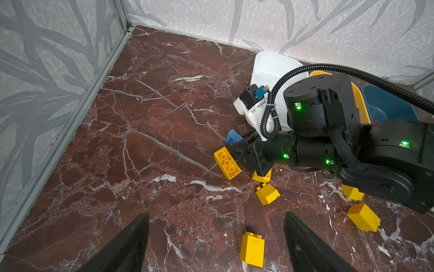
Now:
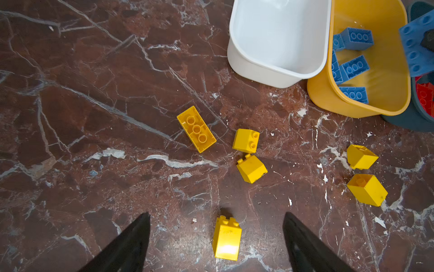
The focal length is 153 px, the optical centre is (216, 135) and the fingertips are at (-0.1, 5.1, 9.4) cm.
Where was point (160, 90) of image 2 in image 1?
[201, 136]
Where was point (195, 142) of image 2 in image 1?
[226, 171]
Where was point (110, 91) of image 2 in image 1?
[169, 136]
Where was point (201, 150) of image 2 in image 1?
[231, 177]
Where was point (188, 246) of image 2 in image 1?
[221, 257]
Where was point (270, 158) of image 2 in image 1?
[281, 188]
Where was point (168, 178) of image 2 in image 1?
[206, 198]
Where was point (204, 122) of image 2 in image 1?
[232, 158]
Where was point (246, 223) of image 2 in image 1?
[266, 241]
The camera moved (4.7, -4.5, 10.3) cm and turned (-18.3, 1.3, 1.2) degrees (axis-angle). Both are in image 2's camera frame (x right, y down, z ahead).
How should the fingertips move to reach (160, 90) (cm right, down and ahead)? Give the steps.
In image 1: (201, 136)
Lens distortion: small
Corrected for the turn = (201, 136) rotated by (18.3, -1.3, -1.2) degrees = (196, 86)
Parallax in x = 196 − 160 = 36 px
Pixels from centre = 196 − 216 = -20 px
Depth = (focal length × move right − pixels from centre × move ahead) / parallax = (153 × 4.7 − (-20) × 10.3) / 36 = (719.1 − (-206)) / 36 = 925.1 / 36 = 25.7 cm
Right of the camera ≈ -9.4 cm
Down from the camera ≈ -7.1 cm
From the fingertips = (right, down, depth) − fingertips = (-9.4, -7.1, 25.7) − (-0.1, 5.1, 9.4) = (-9.3, -12.2, 16.3) cm
Would the fingertips close on that exact spot? no
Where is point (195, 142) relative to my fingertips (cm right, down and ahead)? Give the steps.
In image 1: (226, 171)
Lens distortion: small
Corrected for the turn = (226, 171) rotated by (18.3, -1.3, -1.2) degrees = (223, 121)
Parallax in x = 223 − 195 = 28 px
Pixels from centre = 223 − 216 = 7 px
Depth = (focal length × move right − pixels from centre × move ahead) / parallax = (153 × 4.7 − 7 × 10.3) / 28 = (719.1 − 72.1) / 28 = 647 / 28 = 23.1 cm
Right of the camera = (x − centre x) × depth / focal length = (195 − 216) × 23.1 / 153 = -3.2 cm
Down from the camera = (y − centre y) × depth / focal length = (142 − 135) × 23.1 / 153 = 1.1 cm
From the fingertips = (right, down, depth) − fingertips = (-3.2, 1.1, 23.1) − (-0.1, 5.1, 9.4) = (-3.1, -4.0, 13.7) cm
Would the fingertips close on that exact spot? no
